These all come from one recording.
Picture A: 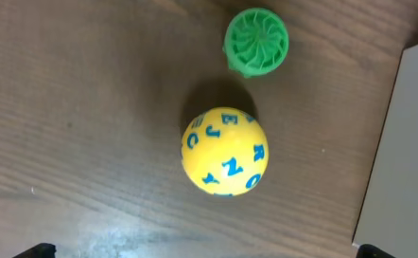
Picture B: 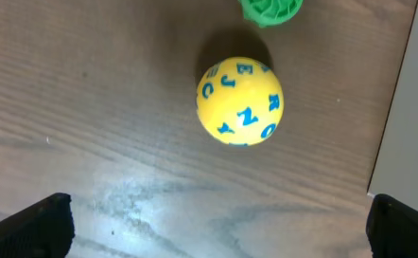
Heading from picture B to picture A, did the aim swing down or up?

up

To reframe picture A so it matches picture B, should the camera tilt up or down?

down

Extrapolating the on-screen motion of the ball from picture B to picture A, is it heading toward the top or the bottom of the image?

the bottom

